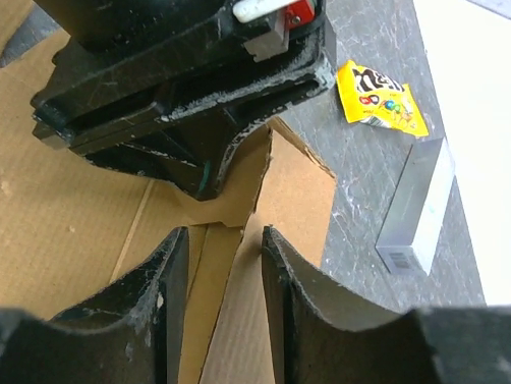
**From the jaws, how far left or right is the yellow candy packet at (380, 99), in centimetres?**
14.4 centimetres right

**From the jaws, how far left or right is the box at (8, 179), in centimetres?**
9.6 centimetres left

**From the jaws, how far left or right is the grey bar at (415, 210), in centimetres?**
19.0 centimetres right

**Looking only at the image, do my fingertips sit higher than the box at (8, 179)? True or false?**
false

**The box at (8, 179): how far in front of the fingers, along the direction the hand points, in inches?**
roughly 1.4 inches

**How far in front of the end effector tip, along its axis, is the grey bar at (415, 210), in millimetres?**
roughly 153 millimetres

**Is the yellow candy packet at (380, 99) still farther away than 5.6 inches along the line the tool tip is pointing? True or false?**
true

